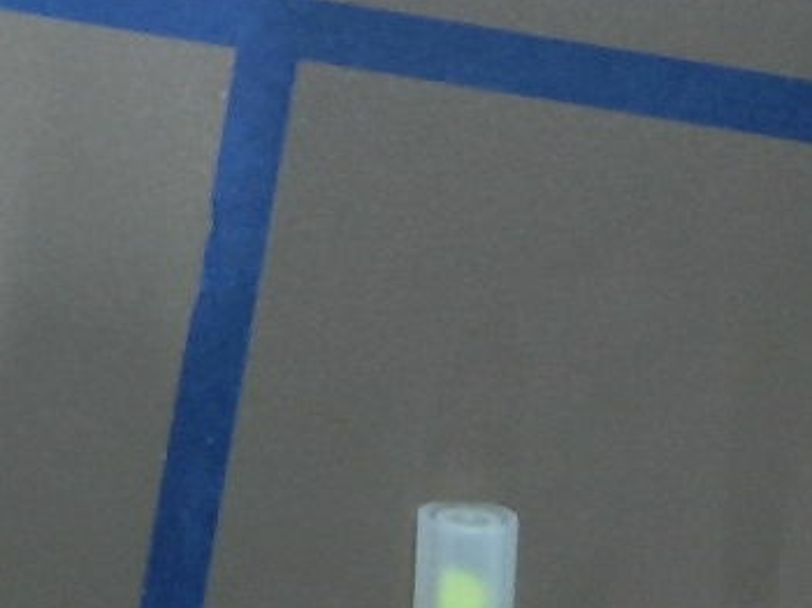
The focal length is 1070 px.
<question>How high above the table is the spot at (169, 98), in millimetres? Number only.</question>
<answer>0</answer>
